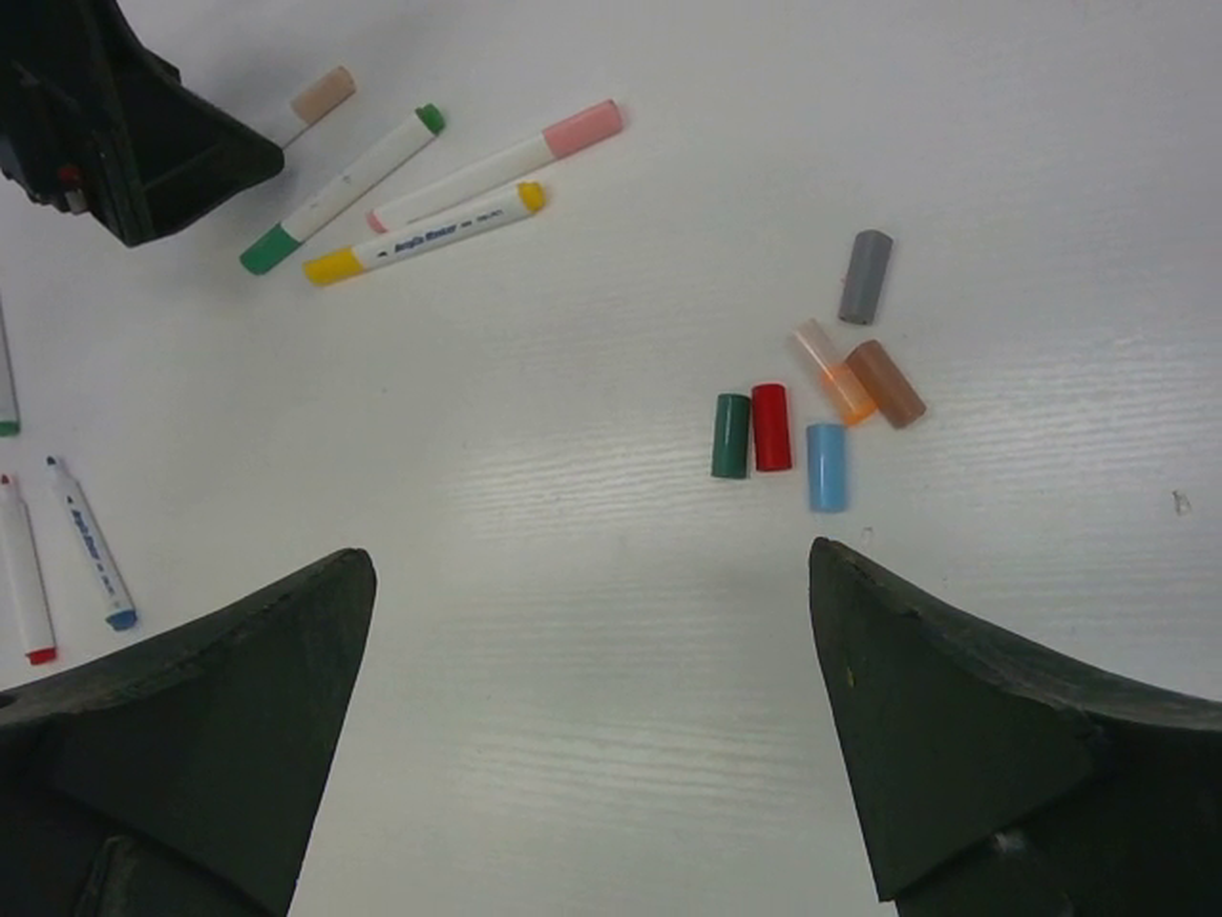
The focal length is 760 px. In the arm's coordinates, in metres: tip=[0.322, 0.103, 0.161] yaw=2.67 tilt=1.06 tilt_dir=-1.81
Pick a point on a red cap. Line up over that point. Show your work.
Red cap: at (770, 402)
Going straight down, the gripper lands at: (742, 563)
Gap right in the picture ≈ 0.014 m
Gap up in the picture ≈ 0.056 m
Picture right, in the arm's axes = (cos(yaw), sin(yaw)) = (cos(2.67), sin(2.67)) = (-0.891, 0.454)
Picture up, in the arm's axes = (-sin(yaw), cos(yaw)) = (-0.454, -0.891)
Move = gap right * picture right + gap up * picture up = 0.014 * (-0.891, 0.454) + 0.056 * (-0.454, -0.891) = (-0.038, -0.044) m
Target = tip + move = (0.322, 0.103) + (-0.038, -0.044) = (0.284, 0.059) m
Length of the move = sqrt((-0.038)^2 + (-0.044)^2) = 0.058 m
Lined up to begin with (within 0.02 m)? 0.058 >= 0.02, so no
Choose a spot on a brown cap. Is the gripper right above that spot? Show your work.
Brown cap: at (871, 363)
Going straight down, the gripper lands at: (742, 563)
Gap right in the picture ≈ 0.049 m
Gap up in the picture ≈ 0.065 m
Picture right, in the arm's axes = (cos(yaw), sin(yaw)) = (cos(2.67), sin(2.67)) = (-0.891, 0.454)
Picture up, in the arm's axes = (-sin(yaw), cos(yaw)) = (-0.454, -0.891)
Move = gap right * picture right + gap up * picture up = 0.049 * (-0.891, 0.454) + 0.065 * (-0.454, -0.891) = (-0.073, -0.036) m
Target = tip + move = (0.322, 0.103) + (-0.073, -0.036) = (0.249, 0.067) m
Length of the move = sqrt((-0.073)^2 + (-0.036)^2) = 0.081 m
Lined up (within 0.02 m)? 0.081 >= 0.02, so no
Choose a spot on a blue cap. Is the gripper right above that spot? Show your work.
Blue cap: at (825, 438)
Going straight down, the gripper lands at: (742, 563)
Gap right in the picture ≈ 0.032 m
Gap up in the picture ≈ 0.042 m
Picture right, in the arm's axes = (cos(yaw), sin(yaw)) = (cos(2.67), sin(2.67)) = (-0.891, 0.454)
Picture up, in the arm's axes = (-sin(yaw), cos(yaw)) = (-0.454, -0.891)
Move = gap right * picture right + gap up * picture up = 0.032 * (-0.891, 0.454) + 0.042 * (-0.454, -0.891) = (-0.048, -0.023) m
Target = tip + move = (0.322, 0.103) + (-0.048, -0.023) = (0.274, 0.080) m
Length of the move = sqrt((-0.048)^2 + (-0.023)^2) = 0.053 m
Lined up (within 0.02 m)? 0.053 >= 0.02, so no
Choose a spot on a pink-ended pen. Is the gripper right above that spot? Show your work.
Pink-ended pen: at (600, 123)
Going straight down, the gripper lands at: (742, 563)
Gap right in the picture ≈ -0.047 m
Gap up in the picture ≈ 0.174 m
Picture right, in the arm's axes = (cos(yaw), sin(yaw)) = (cos(2.67), sin(2.67)) = (-0.891, 0.454)
Picture up, in the arm's axes = (-sin(yaw), cos(yaw)) = (-0.454, -0.891)
Move = gap right * picture right + gap up * picture up = -0.047 * (-0.891, 0.454) + 0.174 * (-0.454, -0.891) = (-0.037, -0.176) m
Target = tip + move = (0.322, 0.103) + (-0.037, -0.176) = (0.285, -0.073) m
Length of the move = sqrt((-0.037)^2 + (-0.176)^2) = 0.180 m
Lined up (within 0.02 m)? 0.180 >= 0.02, so no
